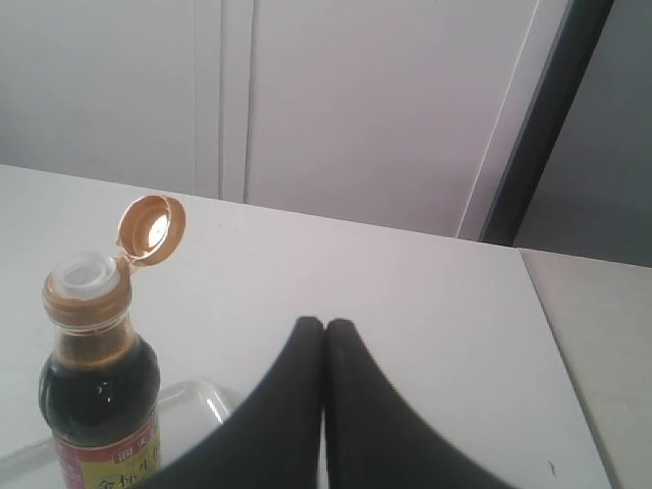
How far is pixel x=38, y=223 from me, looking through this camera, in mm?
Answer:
694 millimeters or so.
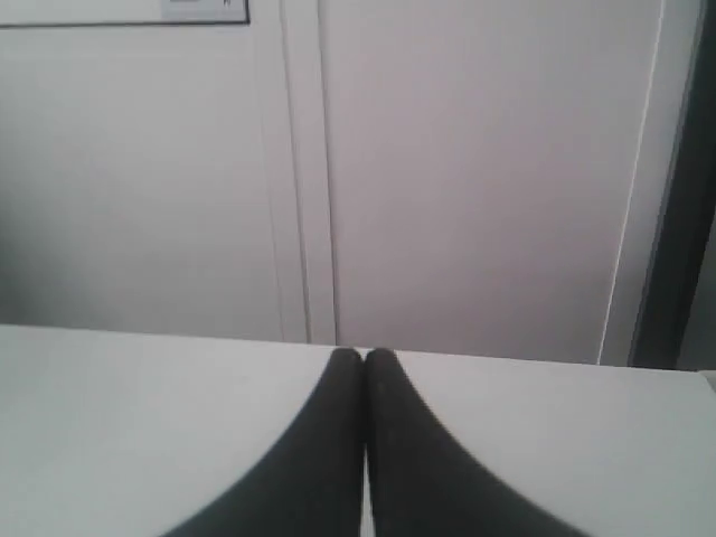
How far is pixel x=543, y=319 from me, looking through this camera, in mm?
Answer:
1034 millimeters or so.
